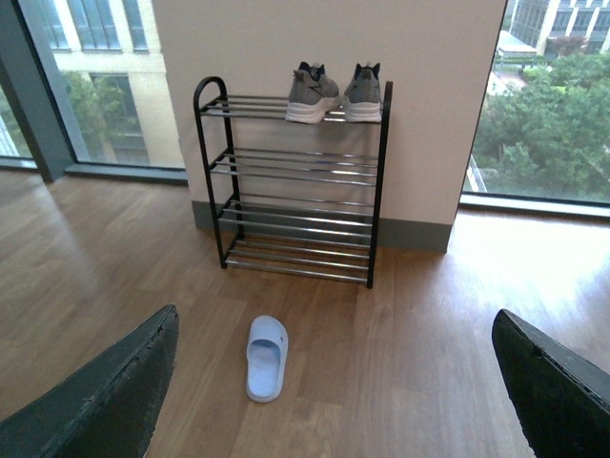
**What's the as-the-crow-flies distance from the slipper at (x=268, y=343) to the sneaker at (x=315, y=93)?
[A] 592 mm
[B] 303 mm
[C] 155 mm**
A

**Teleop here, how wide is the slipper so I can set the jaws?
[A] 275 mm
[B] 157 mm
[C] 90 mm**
C

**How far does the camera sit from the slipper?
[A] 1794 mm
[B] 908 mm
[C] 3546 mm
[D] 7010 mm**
B

